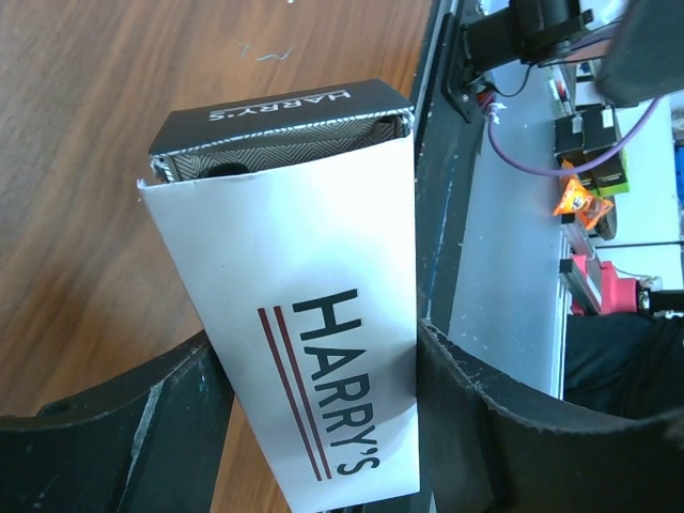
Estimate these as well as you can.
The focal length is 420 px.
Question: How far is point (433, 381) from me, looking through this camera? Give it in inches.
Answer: 4.4

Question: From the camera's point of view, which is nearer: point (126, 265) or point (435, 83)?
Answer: point (126, 265)

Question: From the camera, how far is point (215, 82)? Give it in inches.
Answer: 10.3

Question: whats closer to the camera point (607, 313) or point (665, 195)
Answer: point (607, 313)

